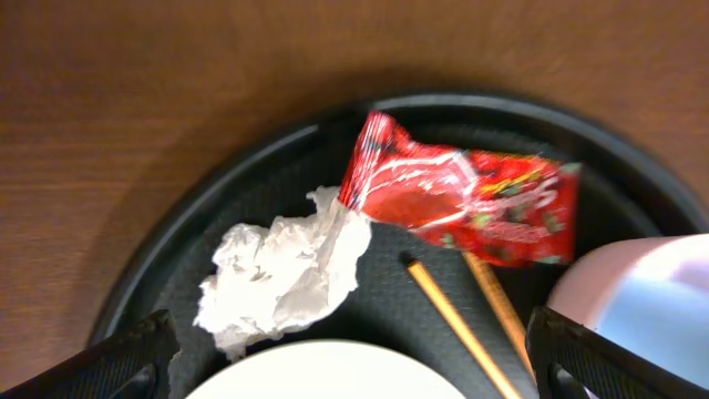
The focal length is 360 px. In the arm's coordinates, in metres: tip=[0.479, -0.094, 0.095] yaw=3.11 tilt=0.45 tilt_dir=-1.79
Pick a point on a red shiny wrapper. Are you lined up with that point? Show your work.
Red shiny wrapper: pixel (485, 203)
Going straight down, the gripper lands at: (340, 271)
Offset right in the picture: about 0.073 m
Offset up in the picture: about 0.031 m
Picture right, in the arm's axes = (cos(yaw), sin(yaw)) = (cos(3.11), sin(3.11)) = (-1.000, 0.032)
Picture up, in the arm's axes = (-sin(yaw), cos(yaw)) = (-0.032, -1.000)
Move = offset right * picture right + offset up * picture up = 0.073 * (-1.000, 0.032) + 0.031 * (-0.032, -1.000) = (-0.074, -0.029) m
New position = tip + move = (0.479, -0.094) + (-0.074, -0.029) = (0.405, -0.123) m
Length of the move = sqrt((-0.074)^2 + (-0.029)^2) = 0.079 m
Lined up (within 0.02 m)? 0.079 >= 0.02, so no
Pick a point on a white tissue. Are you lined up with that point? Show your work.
White tissue: pixel (281, 283)
Going straight down, the gripper lands at: (340, 271)
Offset right in the picture: about -0.028 m
Offset up in the picture: about -0.008 m
Picture right, in the arm's axes = (cos(yaw), sin(yaw)) = (cos(3.11), sin(3.11)) = (-1.000, 0.032)
Picture up, in the arm's axes = (-sin(yaw), cos(yaw)) = (-0.032, -1.000)
Move = offset right * picture right + offset up * picture up = -0.028 * (-1.000, 0.032) + (-0.008) * (-0.032, -1.000) = (0.028, 0.007) m
New position = tip + move = (0.479, -0.094) + (0.028, 0.007) = (0.507, -0.087) m
Length of the move = sqrt(0.028^2 + 0.007^2) = 0.029 m
Lined up (within 0.02 m)? 0.029 >= 0.02, so no
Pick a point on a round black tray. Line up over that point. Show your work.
Round black tray: pixel (636, 204)
Going straight down, the gripper lands at: (340, 271)
Offset right in the picture: about 0.169 m
Offset up in the picture: about 0.030 m
Picture right, in the arm's axes = (cos(yaw), sin(yaw)) = (cos(3.11), sin(3.11)) = (-1.000, 0.032)
Picture up, in the arm's axes = (-sin(yaw), cos(yaw)) = (-0.032, -1.000)
Move = offset right * picture right + offset up * picture up = 0.169 * (-1.000, 0.032) + 0.030 * (-0.032, -1.000) = (-0.170, -0.025) m
New position = tip + move = (0.479, -0.094) + (-0.170, -0.025) = (0.309, -0.119) m
Length of the move = sqrt((-0.170)^2 + (-0.025)^2) = 0.172 m
Already lined up (within 0.02 m)? 0.172 >= 0.02, so no
